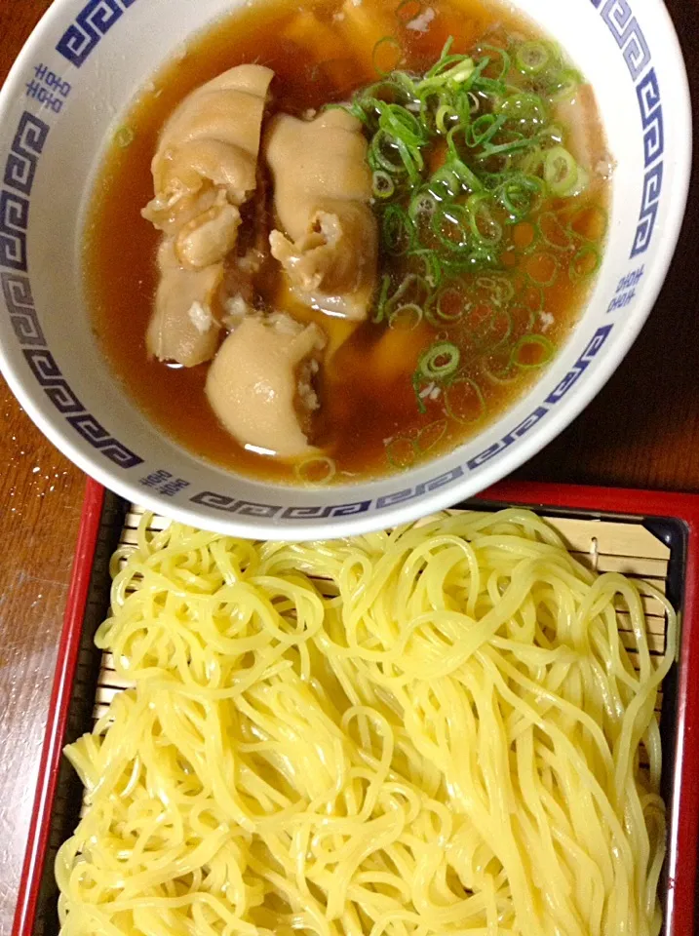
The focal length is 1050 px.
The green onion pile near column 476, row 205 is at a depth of 29.6 centimeters.
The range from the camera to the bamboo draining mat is 30.8 centimeters.
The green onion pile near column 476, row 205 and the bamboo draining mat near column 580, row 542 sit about 10.2 centimeters from each other.
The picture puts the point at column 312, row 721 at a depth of 30.4 centimeters.
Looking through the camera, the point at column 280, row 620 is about 31.2 centimeters away.
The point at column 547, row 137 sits 29.8 centimeters from the camera.
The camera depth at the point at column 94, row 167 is 31.2 centimeters.
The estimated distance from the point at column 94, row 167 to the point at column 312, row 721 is 17.6 centimeters.
